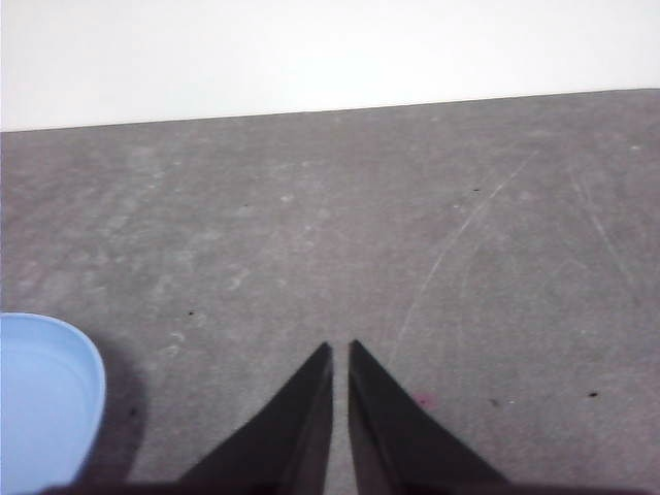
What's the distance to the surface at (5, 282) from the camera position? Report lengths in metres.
Approximately 0.368m.
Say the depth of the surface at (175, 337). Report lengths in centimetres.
Approximately 30.4cm.
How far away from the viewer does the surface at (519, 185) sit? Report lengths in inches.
Approximately 18.0in.
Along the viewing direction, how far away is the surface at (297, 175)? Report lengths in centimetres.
Approximately 50.6cm.
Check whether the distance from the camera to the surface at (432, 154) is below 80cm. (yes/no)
Yes.
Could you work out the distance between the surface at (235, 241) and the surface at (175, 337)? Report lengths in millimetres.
Approximately 116mm.
